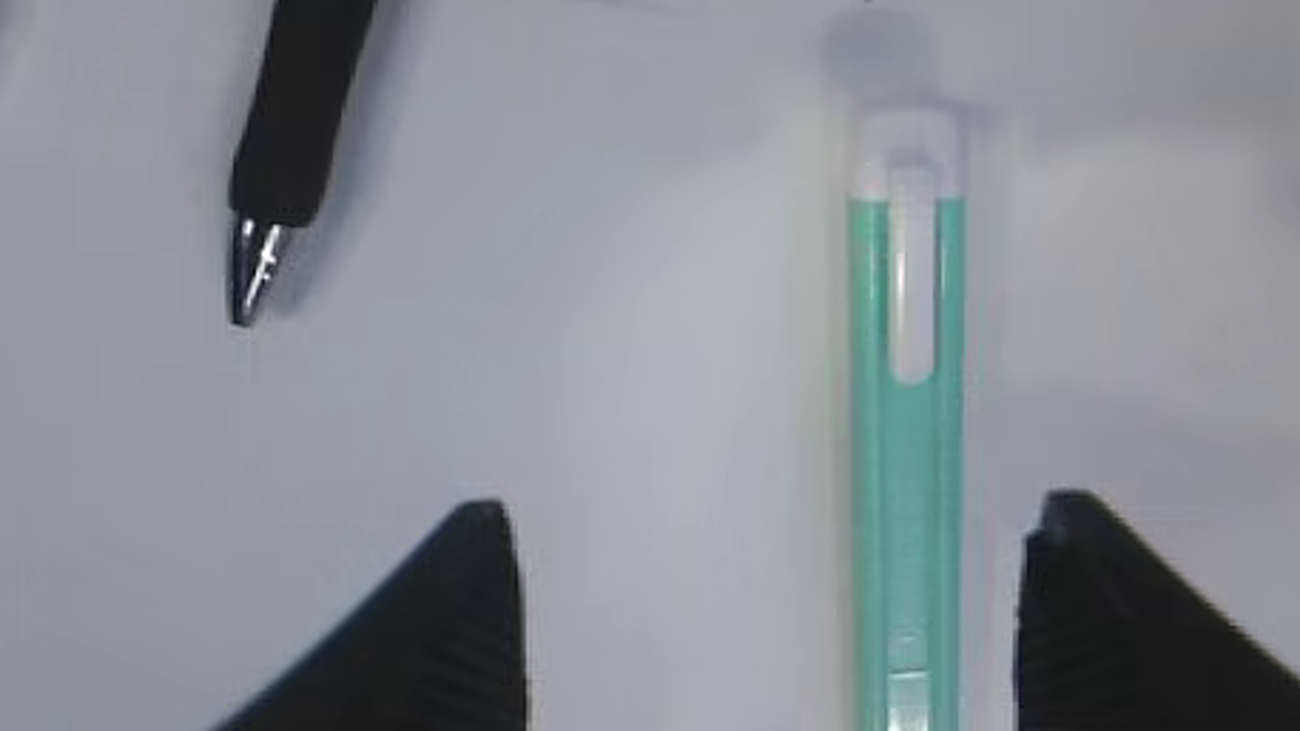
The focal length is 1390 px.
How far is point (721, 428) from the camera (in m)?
0.20
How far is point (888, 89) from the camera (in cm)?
18.9
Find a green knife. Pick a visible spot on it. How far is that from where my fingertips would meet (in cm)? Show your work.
Where the fingertips would meet: pixel (765, 536), depth ≈ 12.1 cm
Green knife: pixel (906, 524), depth ≈ 19.6 cm
Ahead = object depth - fingertip depth = 19.6 - 12.1 = 7.5 cm
Right of the fingertips ≈ 1.9 cm
Down from the fingertips ≈ 1.4 cm
Straight-line distance = √(ahead² + right² + down²) = √(7.5² + 1.9² + 1.4²) = 7.9 cm
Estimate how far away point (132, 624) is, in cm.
20.3
